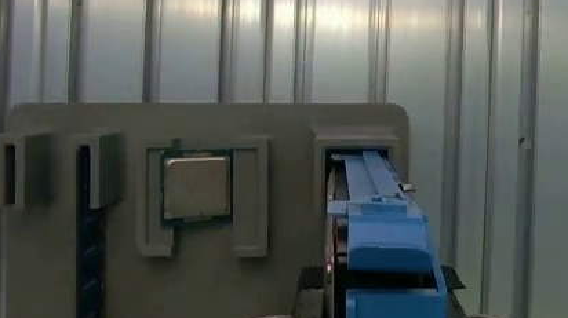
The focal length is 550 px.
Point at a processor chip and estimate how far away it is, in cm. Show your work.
Location: (196, 186)
Endpoints: (197, 153), (197, 220)
Apparent size = 220 - 153 = 67 px
Physical size ≈ 3.4 cm
Depth = focal length × physical size / apparent size = 550 × 3.4 / 67 = 27.9 cm
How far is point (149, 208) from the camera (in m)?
0.27
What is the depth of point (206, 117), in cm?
27.8
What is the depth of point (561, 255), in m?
0.29
